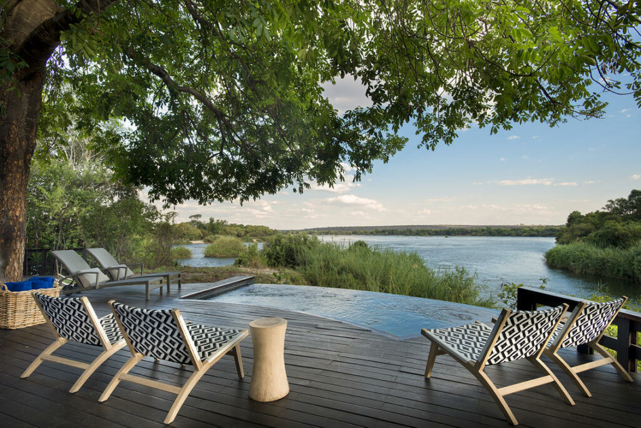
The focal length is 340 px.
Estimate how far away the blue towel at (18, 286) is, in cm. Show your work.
Edges: (6, 287), (31, 285)
Real size ≈ 29.6 cm
Apparent size = √((31 − 6)² + (287 − 285)²) = 25 px
Distance from the camera = focal length × real size / apparent size = 340 × 29.6 / 25 = 402.6 cm
